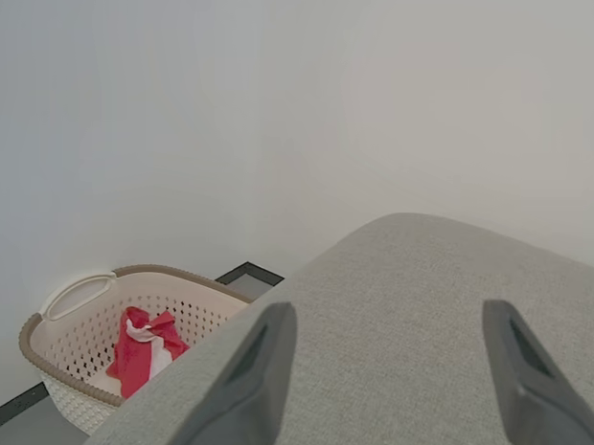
Prompt: Can you tell how much farther the camera is from point [66, 165] than from point [345, 278]?
Options: 5.0 inches | 8.4 inches
Response: 8.4 inches

Prompt: What distance is point [479, 151] from the camera at?
Options: 6.2 inches | 26.2 inches | 10.0 inches | 16.2 inches
Response: 26.2 inches

Prompt: How far from point [479, 151] is point [345, 278]?
Options: 13.8 inches | 29.6 inches | 6.4 inches | 63.7 inches
Response: 13.8 inches

Prompt: How far off is point [485, 120] from whoever took this picture?
Options: 11.7 inches | 25.4 inches
Response: 25.4 inches

